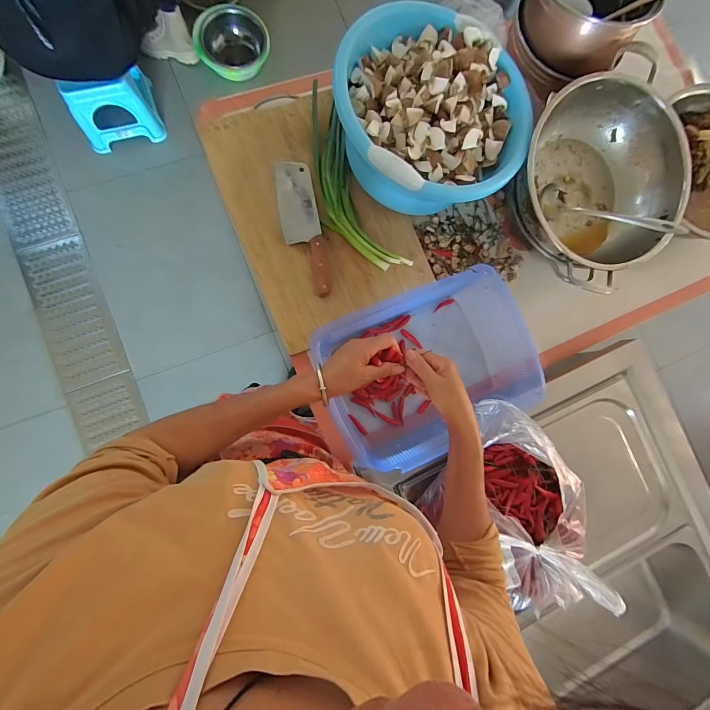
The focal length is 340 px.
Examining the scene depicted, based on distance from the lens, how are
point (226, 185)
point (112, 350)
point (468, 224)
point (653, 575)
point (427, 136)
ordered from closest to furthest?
point (427, 136) → point (226, 185) → point (468, 224) → point (653, 575) → point (112, 350)

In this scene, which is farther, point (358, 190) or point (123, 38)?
point (123, 38)

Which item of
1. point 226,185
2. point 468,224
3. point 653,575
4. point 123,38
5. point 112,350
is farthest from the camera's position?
point 112,350

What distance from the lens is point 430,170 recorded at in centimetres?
56.9

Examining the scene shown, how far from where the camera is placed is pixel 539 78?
65.7 cm

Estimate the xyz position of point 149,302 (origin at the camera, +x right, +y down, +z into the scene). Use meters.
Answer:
(-0.790, -0.204, 1.321)

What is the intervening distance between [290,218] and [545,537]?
2.330ft

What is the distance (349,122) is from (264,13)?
139.8 cm

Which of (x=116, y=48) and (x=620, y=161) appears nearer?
(x=620, y=161)

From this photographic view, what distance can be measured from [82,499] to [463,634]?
0.936 ft

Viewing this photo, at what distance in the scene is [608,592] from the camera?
1.535ft

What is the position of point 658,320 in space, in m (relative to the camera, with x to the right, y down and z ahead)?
(1.284, -0.145, 1.453)

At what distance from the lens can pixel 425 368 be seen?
0.450m

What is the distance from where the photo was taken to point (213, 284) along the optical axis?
54.04 inches

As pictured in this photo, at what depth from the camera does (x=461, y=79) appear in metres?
0.543

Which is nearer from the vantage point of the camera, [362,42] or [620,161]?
[362,42]

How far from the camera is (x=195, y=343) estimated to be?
1.364m

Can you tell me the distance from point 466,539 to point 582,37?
828 mm

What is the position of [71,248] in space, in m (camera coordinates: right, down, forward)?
(-1.074, -0.401, 1.297)

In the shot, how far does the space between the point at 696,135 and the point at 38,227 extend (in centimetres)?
196.1

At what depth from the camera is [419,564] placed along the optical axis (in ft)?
0.846

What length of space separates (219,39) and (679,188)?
1.580m

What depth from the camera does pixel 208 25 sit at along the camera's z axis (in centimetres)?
126.2
